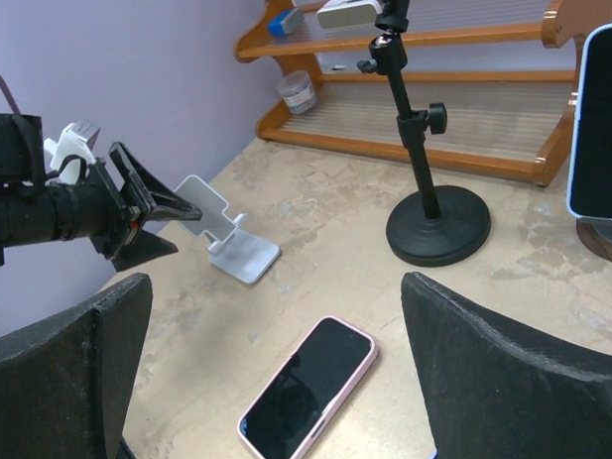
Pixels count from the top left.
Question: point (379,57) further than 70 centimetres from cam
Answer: No

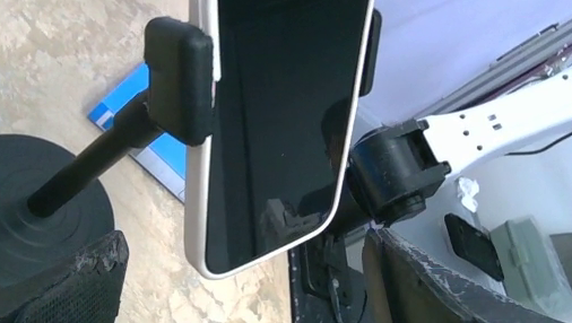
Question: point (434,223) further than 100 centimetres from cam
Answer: No

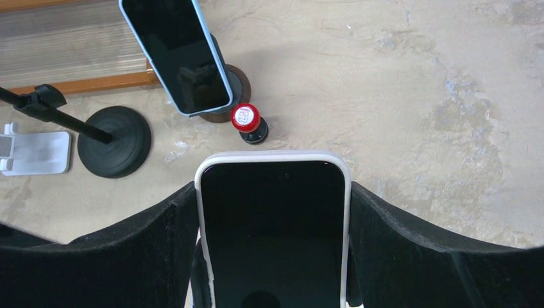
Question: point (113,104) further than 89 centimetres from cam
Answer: No

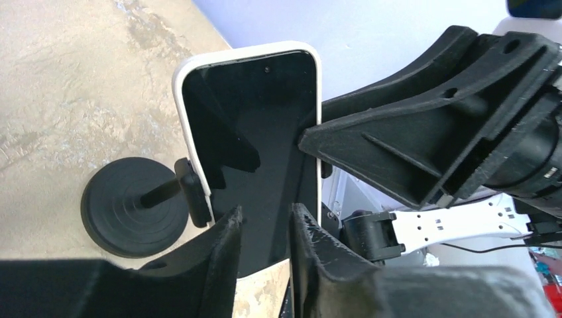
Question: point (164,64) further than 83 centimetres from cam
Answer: No

